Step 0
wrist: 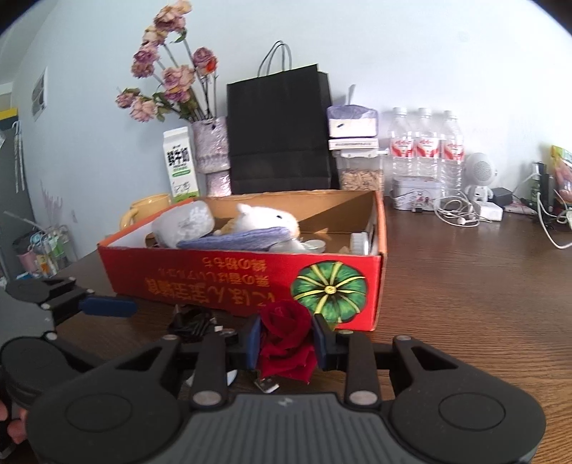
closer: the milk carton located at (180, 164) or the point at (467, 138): point at (467, 138)
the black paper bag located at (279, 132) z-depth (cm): 56.6
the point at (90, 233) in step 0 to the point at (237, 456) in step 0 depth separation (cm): 122.6
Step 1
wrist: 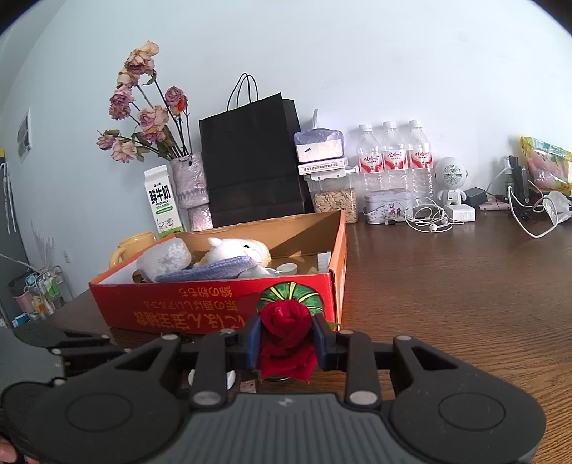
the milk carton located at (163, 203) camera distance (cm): 67.2
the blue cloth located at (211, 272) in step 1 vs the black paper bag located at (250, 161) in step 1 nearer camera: blue cloth
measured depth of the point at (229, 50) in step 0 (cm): 59.0
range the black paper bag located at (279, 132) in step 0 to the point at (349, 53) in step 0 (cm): 28.8
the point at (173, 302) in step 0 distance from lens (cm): 26.6
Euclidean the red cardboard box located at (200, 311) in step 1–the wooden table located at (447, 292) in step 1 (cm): 26.5
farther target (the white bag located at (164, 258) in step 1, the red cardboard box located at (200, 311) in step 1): white bag
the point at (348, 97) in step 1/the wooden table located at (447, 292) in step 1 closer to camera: wooden table located at (447, 292) in step 1
